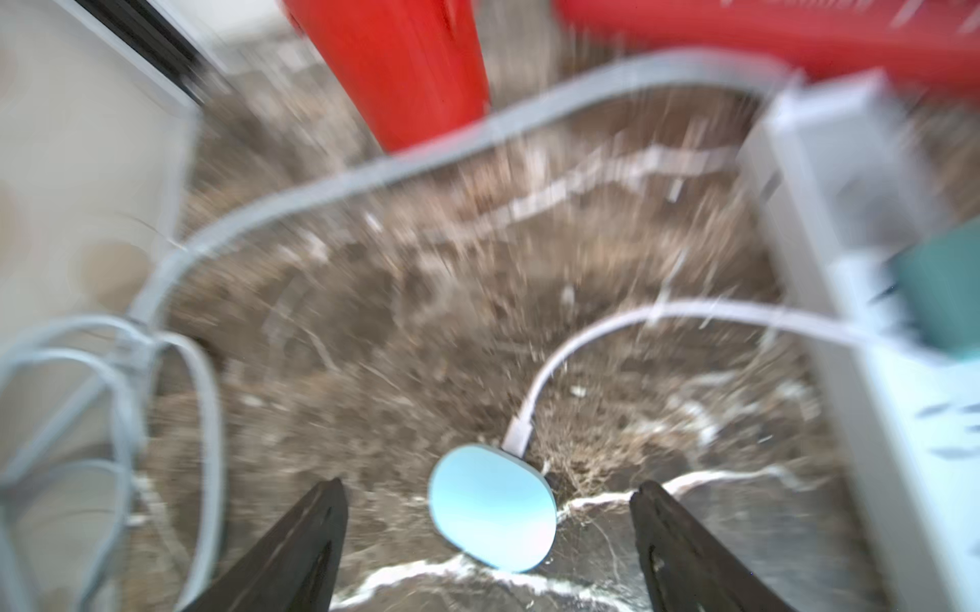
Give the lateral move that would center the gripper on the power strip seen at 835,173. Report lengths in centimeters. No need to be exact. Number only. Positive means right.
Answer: 15
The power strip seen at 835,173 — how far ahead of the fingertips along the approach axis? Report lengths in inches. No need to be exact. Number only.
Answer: 4
